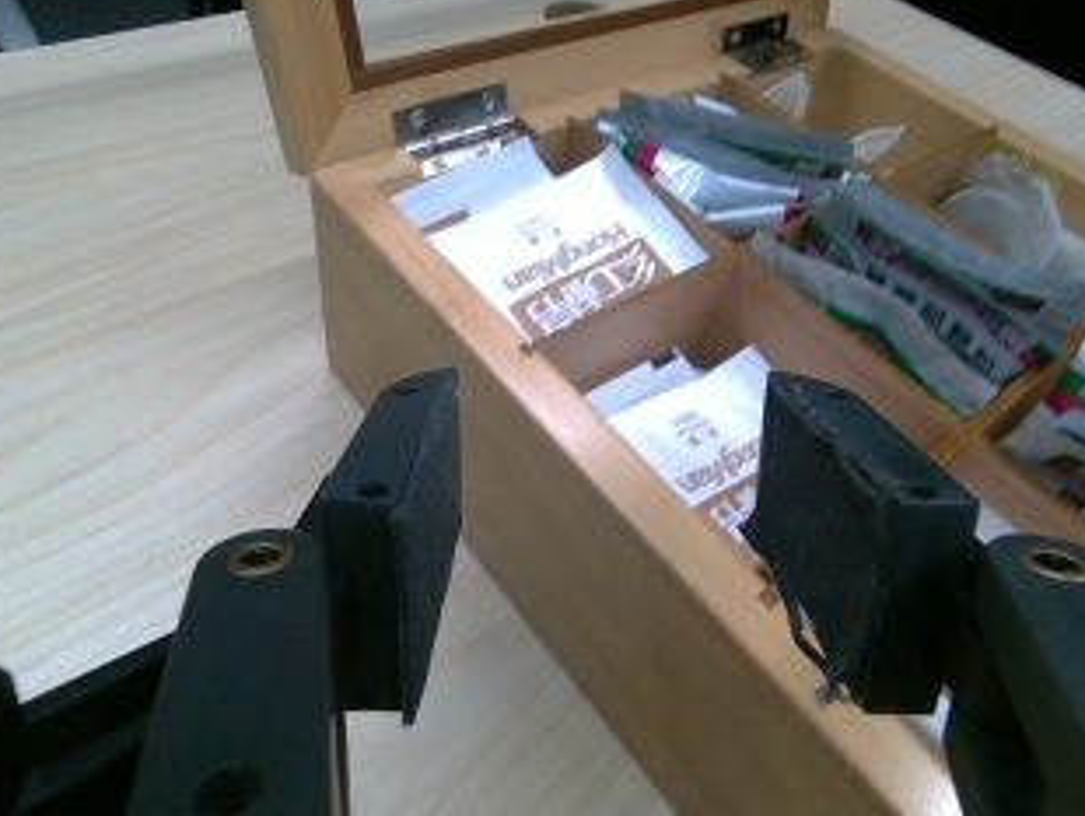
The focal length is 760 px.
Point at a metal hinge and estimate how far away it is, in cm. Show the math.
Position in the image: (453, 127)
Opposite edges: (445, 98), (465, 158)
Span in pixels = √((465 - 445)² + (158 - 98)²) = 63 px
Real span ≈ 1.8 cm
Depth = focal length · real span / span in pixels = 760 · 1.8 / 63 = 21.7 cm
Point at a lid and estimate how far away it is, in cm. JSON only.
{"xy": [572, 40], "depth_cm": 23.3}
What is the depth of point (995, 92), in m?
0.467
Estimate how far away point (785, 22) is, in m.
0.288
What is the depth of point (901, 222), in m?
0.201
